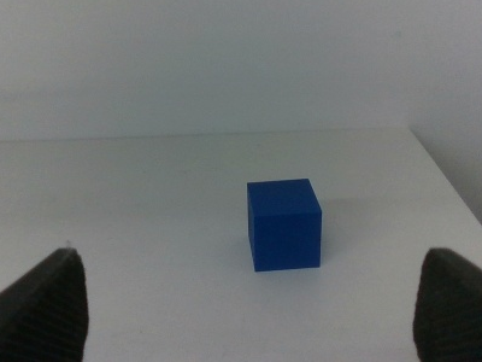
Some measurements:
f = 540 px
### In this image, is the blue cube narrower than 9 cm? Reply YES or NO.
YES

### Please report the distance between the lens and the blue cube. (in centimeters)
39

